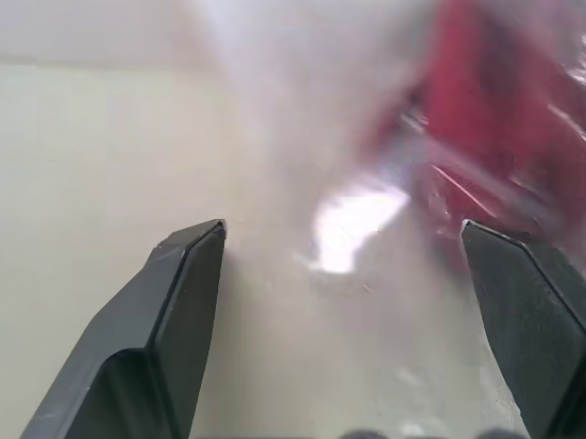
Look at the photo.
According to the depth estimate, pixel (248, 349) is 9.5 centimetres from the camera.
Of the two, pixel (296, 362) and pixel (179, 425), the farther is pixel (296, 362).
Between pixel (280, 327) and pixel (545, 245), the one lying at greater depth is pixel (280, 327).
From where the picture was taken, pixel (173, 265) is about 7.4 centimetres away.
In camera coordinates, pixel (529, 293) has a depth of 7.1 centimetres.
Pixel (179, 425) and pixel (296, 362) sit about 3.4 centimetres from each other.
